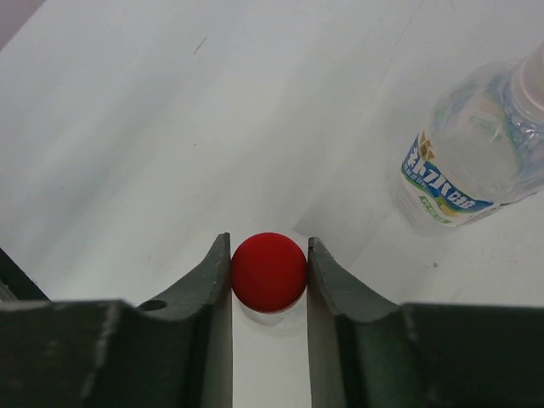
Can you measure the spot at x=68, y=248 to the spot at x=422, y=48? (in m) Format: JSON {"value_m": 0.418}
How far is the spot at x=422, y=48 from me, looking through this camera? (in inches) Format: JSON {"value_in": 13.1}
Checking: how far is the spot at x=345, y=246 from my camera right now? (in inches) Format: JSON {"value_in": 11.6}
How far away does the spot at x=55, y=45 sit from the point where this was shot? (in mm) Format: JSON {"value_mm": 418}
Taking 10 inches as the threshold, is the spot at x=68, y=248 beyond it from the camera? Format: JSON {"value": true}
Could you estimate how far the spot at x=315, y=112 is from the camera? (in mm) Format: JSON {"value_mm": 333}
